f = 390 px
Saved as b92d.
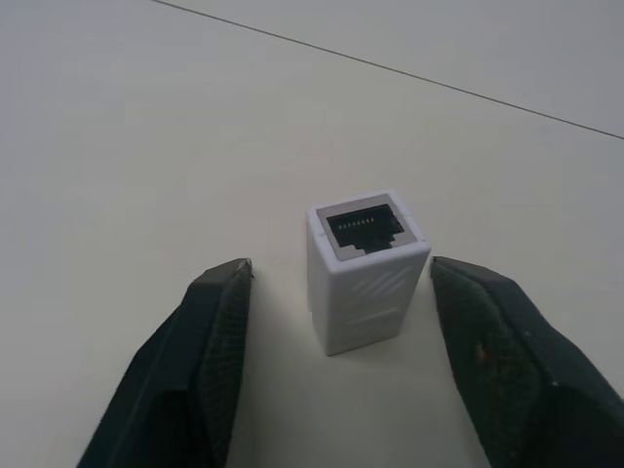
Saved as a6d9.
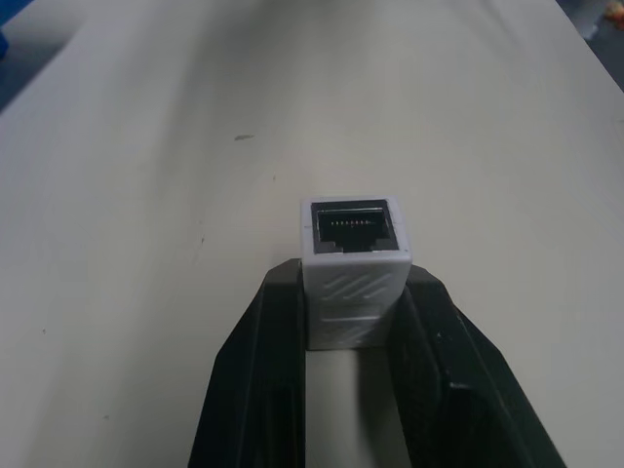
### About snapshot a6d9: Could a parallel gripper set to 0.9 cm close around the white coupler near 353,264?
No.

